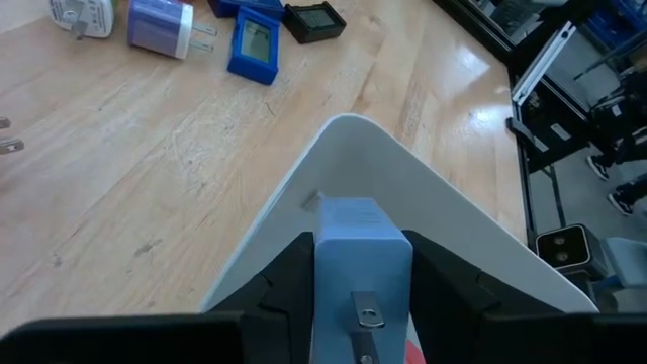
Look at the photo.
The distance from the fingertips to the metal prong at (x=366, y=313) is 1 in.
